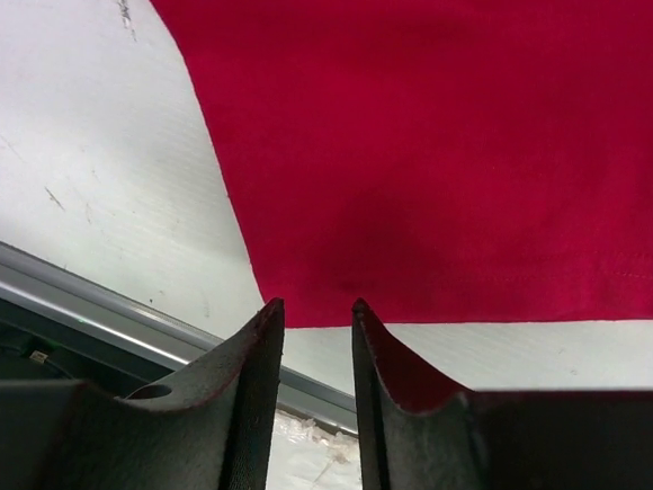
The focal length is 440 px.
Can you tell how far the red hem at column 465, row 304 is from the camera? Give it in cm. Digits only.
15.4
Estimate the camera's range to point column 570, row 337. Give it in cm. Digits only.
15.3
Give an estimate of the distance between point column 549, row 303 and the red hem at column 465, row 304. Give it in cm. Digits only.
2.8
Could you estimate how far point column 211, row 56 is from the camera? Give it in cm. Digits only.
12.9
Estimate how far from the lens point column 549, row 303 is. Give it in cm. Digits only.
14.5
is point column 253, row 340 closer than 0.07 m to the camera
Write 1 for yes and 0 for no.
0
